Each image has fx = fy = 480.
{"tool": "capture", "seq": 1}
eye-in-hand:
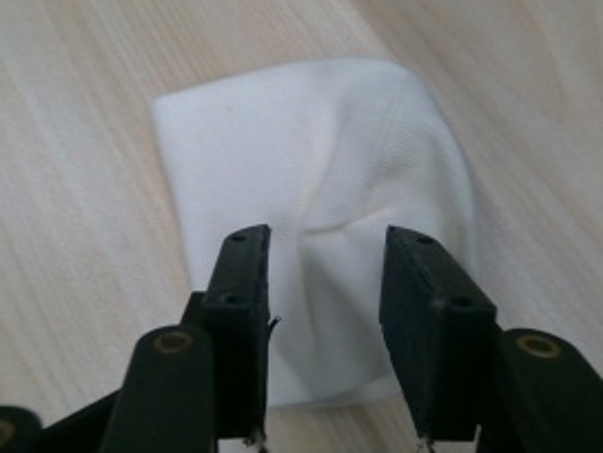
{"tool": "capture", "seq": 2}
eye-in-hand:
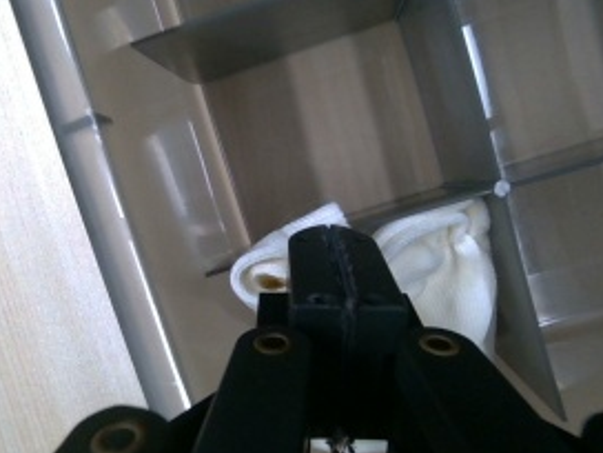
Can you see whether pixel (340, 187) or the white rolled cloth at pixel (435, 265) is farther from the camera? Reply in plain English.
Pixel (340, 187) is deeper.
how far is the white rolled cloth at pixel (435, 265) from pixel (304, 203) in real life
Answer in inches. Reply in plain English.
Around 2.6 inches, point to point.
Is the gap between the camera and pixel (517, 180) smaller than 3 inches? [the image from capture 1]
No
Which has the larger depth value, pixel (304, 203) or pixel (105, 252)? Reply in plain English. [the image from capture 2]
Pixel (304, 203) lies farther out.
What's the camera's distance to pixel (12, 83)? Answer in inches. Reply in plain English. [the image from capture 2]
I'd estimate 6.5 inches.
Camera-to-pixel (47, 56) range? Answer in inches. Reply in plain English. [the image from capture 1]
5.7 inches.
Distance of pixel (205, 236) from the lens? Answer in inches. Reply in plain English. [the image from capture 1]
Roughly 5.0 inches from the viewpoint.
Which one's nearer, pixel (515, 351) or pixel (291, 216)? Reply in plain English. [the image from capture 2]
That's pixel (515, 351).
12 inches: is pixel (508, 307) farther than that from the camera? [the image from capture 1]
No
